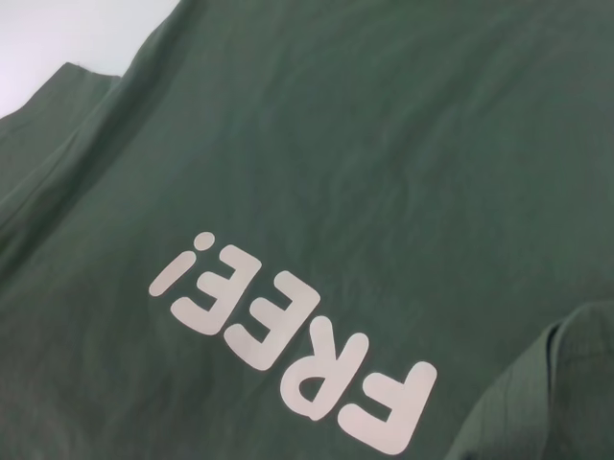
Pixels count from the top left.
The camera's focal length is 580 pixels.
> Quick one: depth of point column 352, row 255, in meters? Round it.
0.33 meters
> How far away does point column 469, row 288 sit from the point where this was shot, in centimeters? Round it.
30 centimeters
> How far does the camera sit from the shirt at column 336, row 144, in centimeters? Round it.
38 centimeters
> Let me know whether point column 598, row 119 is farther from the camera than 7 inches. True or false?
true
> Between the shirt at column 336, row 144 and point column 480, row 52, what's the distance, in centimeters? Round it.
11 centimeters
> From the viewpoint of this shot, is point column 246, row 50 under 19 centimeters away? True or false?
false
